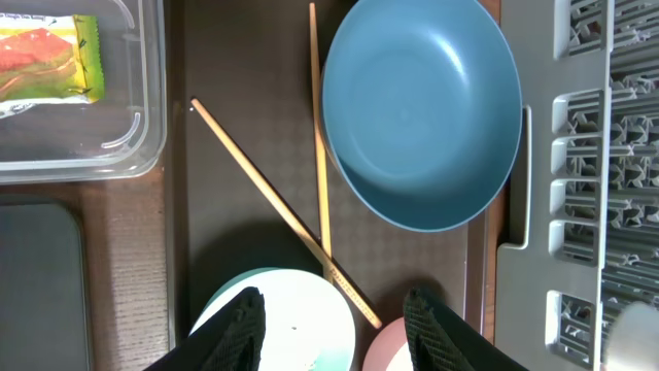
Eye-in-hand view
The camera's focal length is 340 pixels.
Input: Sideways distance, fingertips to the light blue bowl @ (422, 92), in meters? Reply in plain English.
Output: Seen from the wrist camera, the light blue bowl @ (422, 92) is offset from the fingertips by 0.087 meters to the right.
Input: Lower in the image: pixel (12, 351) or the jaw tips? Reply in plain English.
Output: In the image, pixel (12, 351) appears lower than the jaw tips.
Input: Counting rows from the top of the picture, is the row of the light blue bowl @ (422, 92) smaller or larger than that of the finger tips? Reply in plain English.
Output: The row number is smaller for the light blue bowl @ (422, 92).
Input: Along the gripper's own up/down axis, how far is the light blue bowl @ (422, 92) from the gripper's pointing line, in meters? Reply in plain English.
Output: In the gripper's frame, the light blue bowl @ (422, 92) sits relative to its pointing line, up or down, at 0.012 meters up.
